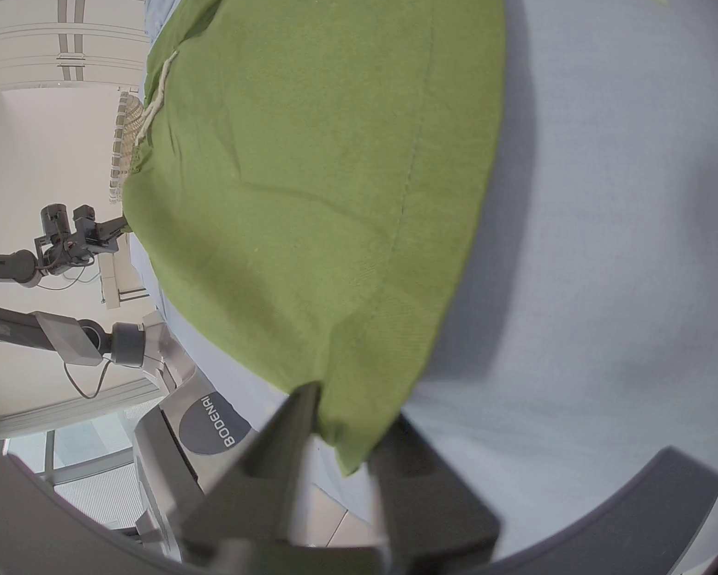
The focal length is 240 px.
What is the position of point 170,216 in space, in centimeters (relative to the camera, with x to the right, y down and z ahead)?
(-16.8, -6.1, 16.7)

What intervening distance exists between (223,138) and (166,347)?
0.376 meters

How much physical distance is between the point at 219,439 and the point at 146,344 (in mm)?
276

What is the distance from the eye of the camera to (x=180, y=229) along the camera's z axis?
159 millimetres

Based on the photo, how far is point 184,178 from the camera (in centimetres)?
14.7

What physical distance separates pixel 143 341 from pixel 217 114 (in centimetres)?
42.1

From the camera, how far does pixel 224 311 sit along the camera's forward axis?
0.131 meters

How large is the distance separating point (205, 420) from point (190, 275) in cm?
16.3

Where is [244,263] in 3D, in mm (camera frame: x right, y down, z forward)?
(-62, -13, 121)

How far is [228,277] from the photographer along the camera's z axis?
0.130 metres

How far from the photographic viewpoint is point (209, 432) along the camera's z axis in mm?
193

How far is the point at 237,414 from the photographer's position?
0.211 metres

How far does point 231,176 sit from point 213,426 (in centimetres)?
23.6

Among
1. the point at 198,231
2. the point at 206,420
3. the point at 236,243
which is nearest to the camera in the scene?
the point at 236,243

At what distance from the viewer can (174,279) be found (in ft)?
0.521

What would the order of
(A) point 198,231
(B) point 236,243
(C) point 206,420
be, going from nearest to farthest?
(B) point 236,243, (A) point 198,231, (C) point 206,420

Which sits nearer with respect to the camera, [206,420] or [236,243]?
[236,243]

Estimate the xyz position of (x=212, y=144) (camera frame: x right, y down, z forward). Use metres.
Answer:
(-0.091, -0.089, 0.117)

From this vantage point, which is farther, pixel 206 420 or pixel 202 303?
pixel 206 420

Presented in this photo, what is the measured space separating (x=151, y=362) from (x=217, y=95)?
1.424ft

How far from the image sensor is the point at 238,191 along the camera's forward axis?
0.367 feet

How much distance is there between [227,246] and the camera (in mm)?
130
